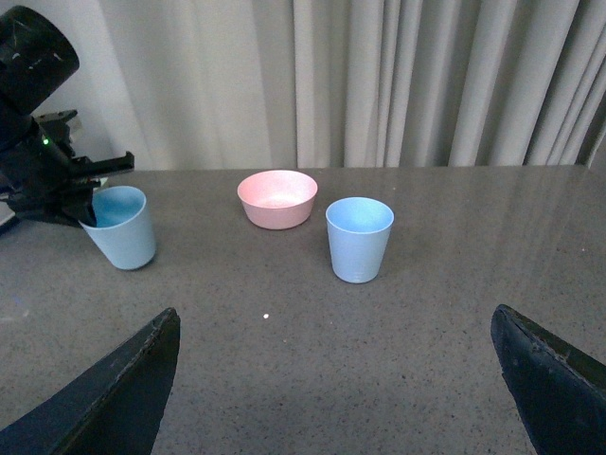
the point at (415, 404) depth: 324 mm
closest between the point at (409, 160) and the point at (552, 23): the point at (552, 23)
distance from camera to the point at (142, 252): 466 mm
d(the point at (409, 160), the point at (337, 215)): 368 mm
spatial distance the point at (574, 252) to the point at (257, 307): 431 mm
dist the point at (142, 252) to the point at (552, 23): 688 mm
